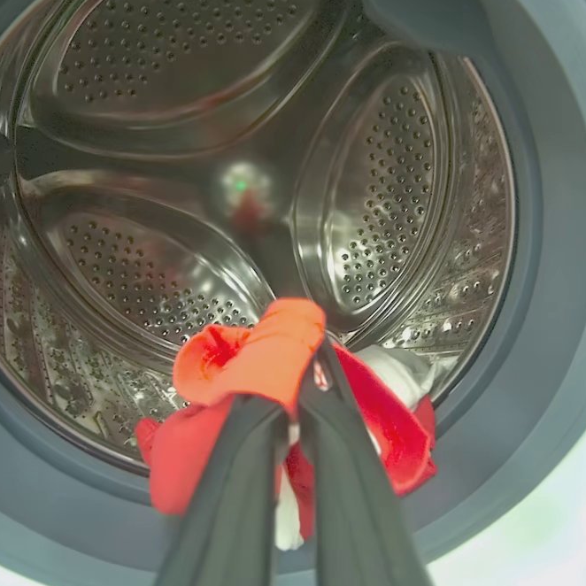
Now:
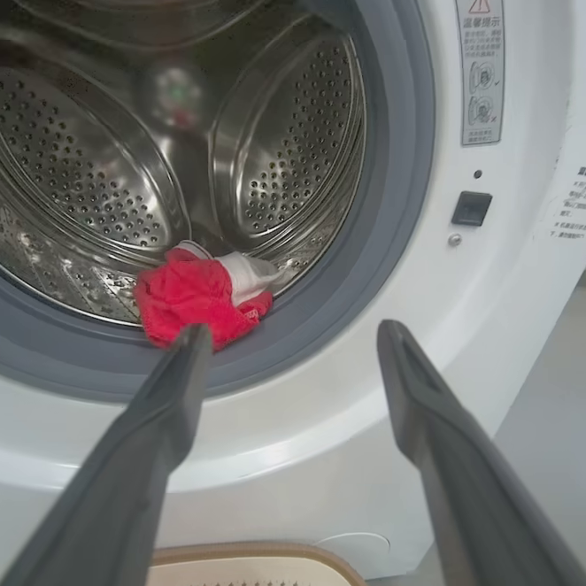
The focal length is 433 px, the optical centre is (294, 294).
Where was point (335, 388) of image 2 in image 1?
[562, 533]
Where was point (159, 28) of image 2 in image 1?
[214, 128]
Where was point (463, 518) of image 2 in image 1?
on the gripper
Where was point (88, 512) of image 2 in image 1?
on the gripper
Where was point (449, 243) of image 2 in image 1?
out of view
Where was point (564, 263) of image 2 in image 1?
out of view
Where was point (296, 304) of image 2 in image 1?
[479, 428]
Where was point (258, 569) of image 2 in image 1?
out of view
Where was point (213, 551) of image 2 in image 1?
out of view
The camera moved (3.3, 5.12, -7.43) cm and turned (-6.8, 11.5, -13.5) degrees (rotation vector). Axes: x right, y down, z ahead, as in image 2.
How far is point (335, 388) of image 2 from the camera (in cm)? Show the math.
In image 1: (562, 533)
Lens distortion: too large to triangulate
Depth ≈ 33.7 cm
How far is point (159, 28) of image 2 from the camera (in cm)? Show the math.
In image 1: (214, 128)
Lens distortion: too large to triangulate
Depth ≈ 48.2 cm
